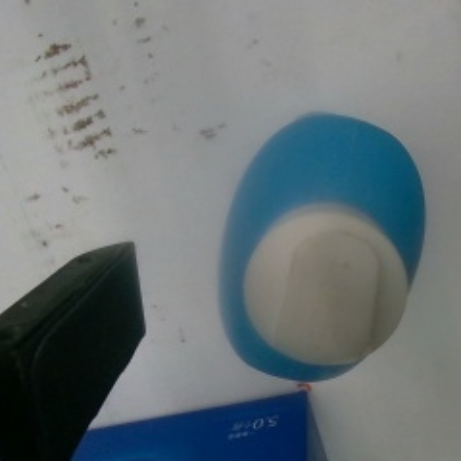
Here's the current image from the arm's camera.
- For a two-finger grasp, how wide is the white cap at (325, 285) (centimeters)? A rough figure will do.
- I'd say 3 centimeters.
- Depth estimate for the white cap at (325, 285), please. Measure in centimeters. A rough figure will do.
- Maybe 7 centimeters.
